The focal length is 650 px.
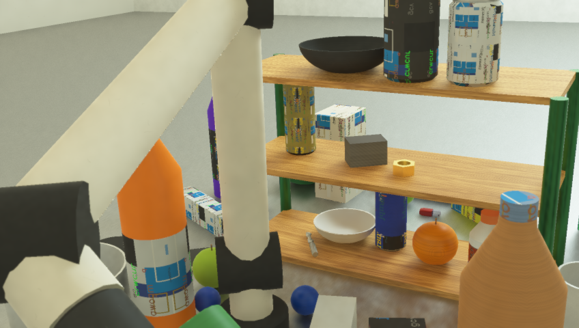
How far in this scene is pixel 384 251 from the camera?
110.5 centimetres

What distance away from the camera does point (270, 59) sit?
115.0 centimetres

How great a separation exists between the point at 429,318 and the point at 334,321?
176 mm

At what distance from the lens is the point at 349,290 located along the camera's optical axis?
1007mm

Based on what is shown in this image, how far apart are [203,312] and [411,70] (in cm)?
59.8

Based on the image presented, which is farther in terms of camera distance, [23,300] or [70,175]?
[70,175]

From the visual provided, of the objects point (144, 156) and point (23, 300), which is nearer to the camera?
point (23, 300)

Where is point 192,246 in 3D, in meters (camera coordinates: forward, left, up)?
(1.175, 0.174, -0.149)

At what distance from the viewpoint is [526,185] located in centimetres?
95.0

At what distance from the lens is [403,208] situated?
3.542 ft

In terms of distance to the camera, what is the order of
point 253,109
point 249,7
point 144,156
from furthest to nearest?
point 253,109 → point 249,7 → point 144,156

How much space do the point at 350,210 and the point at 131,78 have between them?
0.72m

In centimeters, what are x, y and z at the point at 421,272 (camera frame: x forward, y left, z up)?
(103.2, -21.0, -17.2)

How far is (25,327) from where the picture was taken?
854 millimetres

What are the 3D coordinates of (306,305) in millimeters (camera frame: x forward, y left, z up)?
(925, -24, -200)

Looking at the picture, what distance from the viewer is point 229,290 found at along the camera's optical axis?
85.3 centimetres

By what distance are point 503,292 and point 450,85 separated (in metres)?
0.43

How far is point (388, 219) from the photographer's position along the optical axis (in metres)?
1.08

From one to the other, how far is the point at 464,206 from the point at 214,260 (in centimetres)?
51.4

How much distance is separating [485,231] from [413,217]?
317 mm

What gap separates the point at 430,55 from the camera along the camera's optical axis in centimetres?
91.2

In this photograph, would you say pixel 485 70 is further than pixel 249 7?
Yes

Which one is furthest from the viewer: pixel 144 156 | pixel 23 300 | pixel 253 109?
pixel 253 109
